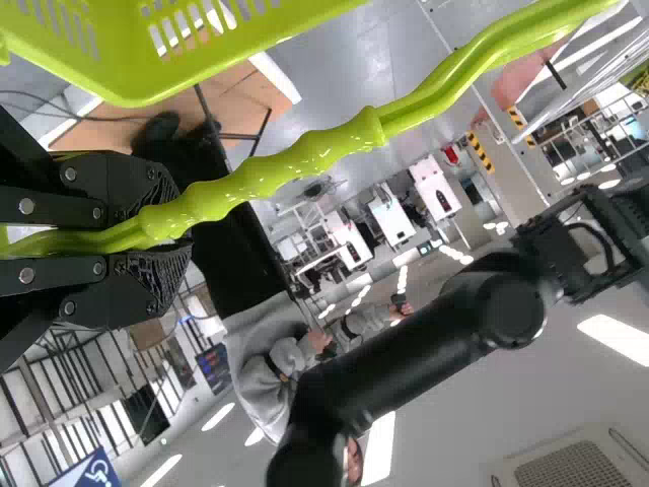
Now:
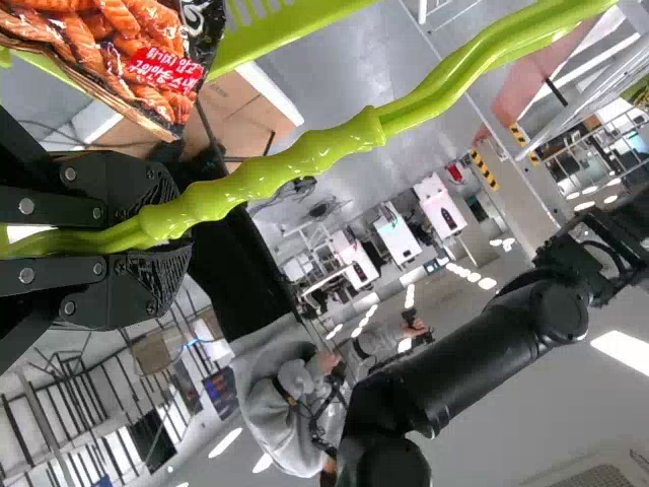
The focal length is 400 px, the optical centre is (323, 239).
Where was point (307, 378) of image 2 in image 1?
[299, 356]
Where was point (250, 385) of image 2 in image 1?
[243, 362]
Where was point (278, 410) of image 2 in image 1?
[270, 386]
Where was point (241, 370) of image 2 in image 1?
[234, 348]
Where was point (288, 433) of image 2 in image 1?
[280, 408]
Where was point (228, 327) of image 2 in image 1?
[222, 304]
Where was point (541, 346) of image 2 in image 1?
moved
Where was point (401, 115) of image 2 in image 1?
moved
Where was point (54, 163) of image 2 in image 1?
on the gripper
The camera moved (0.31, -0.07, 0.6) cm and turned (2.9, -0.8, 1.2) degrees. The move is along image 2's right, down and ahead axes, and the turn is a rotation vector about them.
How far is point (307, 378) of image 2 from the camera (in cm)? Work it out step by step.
In image 1: (299, 356)
Lens distortion: small
With the camera's turn undone = (299, 356) rotated by (-2.9, 0.8, -1.2) degrees = (307, 379)
Disparity in y = 379 - 378 = 1 px, too small to triangulate
Depth by eye ~ 141.1 cm
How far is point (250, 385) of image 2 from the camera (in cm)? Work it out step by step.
In image 1: (243, 362)
Lens distortion: small
With the camera's turn undone = (243, 362) rotated by (-2.9, 0.8, -1.2) degrees = (250, 386)
Disparity in y = 386 - 385 = 1 px, too small to triangulate
Depth by eye ~ 146.6 cm
